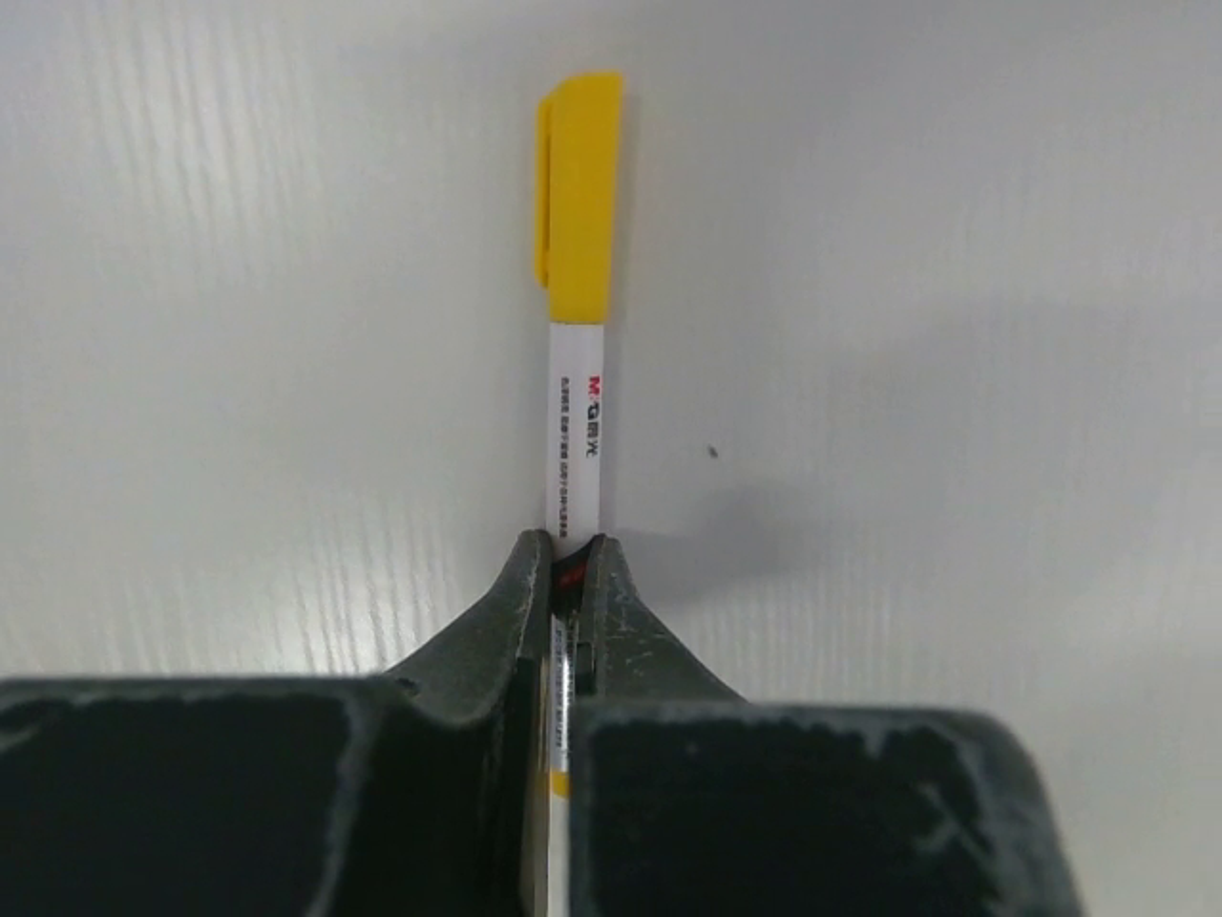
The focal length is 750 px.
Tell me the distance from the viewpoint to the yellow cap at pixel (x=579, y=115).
Roughly 12.6 centimeters
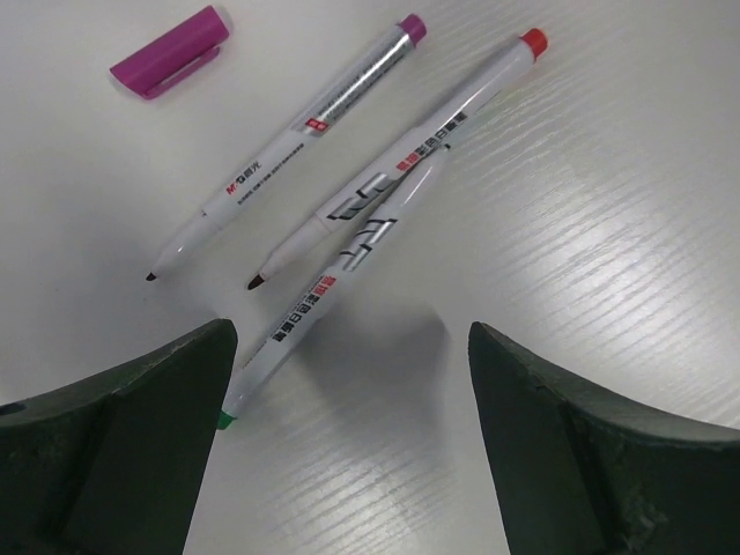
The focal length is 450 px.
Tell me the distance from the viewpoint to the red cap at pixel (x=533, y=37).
Roughly 15.4 centimeters
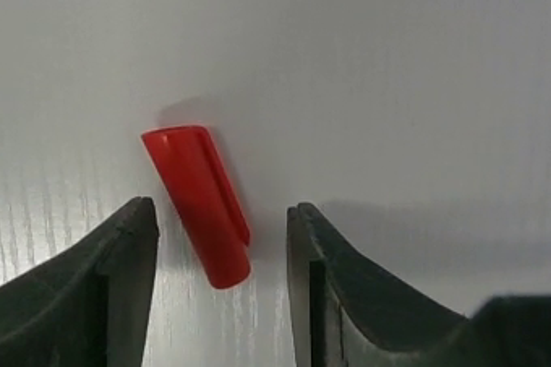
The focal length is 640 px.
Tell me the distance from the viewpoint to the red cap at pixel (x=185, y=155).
Roughly 14.7 centimeters
